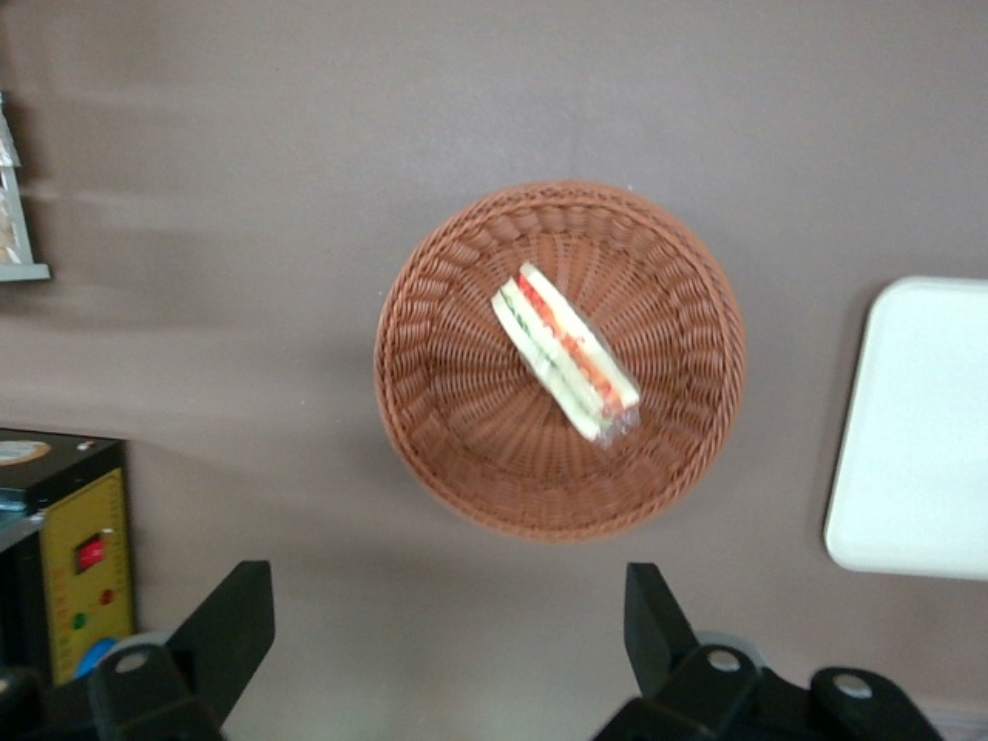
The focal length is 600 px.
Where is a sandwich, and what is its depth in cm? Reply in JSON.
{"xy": [565, 355], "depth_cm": 43.0}
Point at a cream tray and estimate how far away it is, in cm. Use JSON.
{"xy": [917, 434], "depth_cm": 52.8}
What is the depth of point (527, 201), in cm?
44.3
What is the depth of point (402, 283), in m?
0.465
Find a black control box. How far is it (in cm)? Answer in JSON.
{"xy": [64, 548], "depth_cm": 48.6}
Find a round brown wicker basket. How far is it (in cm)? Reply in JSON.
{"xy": [446, 450], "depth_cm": 52.7}
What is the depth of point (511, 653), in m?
0.600
